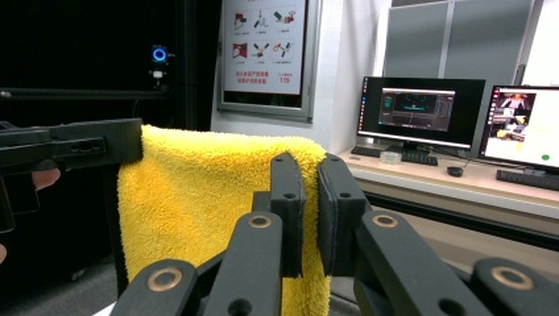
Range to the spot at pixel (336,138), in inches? I'd say 60.2 inches.
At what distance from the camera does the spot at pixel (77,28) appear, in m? Approximately 1.167 meters.
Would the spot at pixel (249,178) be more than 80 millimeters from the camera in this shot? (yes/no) yes
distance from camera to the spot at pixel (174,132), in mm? Somewhere near 165 millimeters.
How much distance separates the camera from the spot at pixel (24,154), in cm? I'd estimate 13.4 centimeters.
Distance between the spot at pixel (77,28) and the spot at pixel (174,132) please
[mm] Around 1365 millimeters, point to point.
